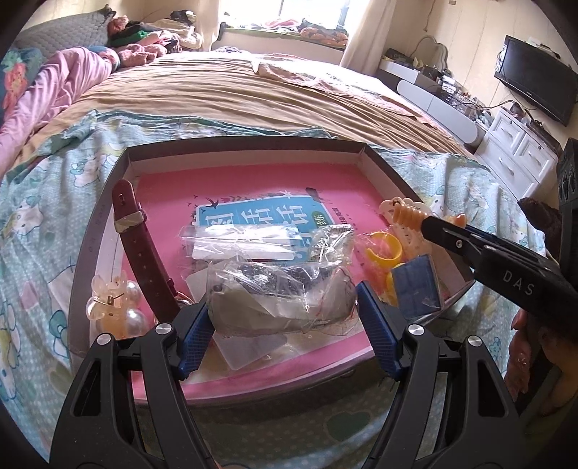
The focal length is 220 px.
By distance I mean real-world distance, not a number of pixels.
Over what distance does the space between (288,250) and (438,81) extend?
8.268 ft

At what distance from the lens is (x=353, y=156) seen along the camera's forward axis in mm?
287

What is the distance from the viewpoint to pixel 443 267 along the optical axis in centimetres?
18.6

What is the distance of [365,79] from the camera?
3.557 feet

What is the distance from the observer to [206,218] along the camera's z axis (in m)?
0.18

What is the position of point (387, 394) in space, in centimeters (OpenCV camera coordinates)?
(6.7, 11.1, 10.9)

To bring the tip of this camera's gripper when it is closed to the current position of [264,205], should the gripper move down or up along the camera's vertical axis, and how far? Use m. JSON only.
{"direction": "up", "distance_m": 0.059}

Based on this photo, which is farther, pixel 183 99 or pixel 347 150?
pixel 183 99

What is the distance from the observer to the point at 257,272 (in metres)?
0.09

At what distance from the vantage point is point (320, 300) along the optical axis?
0.10 m

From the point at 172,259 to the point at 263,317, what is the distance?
105mm

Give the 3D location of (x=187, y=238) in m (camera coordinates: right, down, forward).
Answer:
(-0.078, 0.006, 0.160)

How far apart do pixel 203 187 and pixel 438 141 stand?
0.70 metres

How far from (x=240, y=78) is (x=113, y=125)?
0.44 m

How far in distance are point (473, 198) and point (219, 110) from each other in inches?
20.86

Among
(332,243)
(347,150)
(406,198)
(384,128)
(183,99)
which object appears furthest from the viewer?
(384,128)

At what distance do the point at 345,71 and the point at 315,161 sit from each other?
4.197 feet

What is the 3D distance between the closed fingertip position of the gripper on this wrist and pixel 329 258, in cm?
3.9

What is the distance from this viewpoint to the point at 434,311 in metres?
0.12

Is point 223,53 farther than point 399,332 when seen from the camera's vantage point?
Yes

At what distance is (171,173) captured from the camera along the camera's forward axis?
211 millimetres

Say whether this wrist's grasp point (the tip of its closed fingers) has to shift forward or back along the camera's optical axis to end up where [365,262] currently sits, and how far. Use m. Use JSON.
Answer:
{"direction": "forward", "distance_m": 0.056}

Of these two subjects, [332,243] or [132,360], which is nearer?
[132,360]

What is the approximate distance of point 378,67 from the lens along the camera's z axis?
6.608 ft

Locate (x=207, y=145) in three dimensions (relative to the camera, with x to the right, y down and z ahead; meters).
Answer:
(-0.086, -0.091, 0.213)

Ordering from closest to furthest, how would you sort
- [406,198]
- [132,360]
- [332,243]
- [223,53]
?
[132,360]
[332,243]
[406,198]
[223,53]

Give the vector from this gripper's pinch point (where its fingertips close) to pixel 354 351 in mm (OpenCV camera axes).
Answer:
(45, 48, 1)
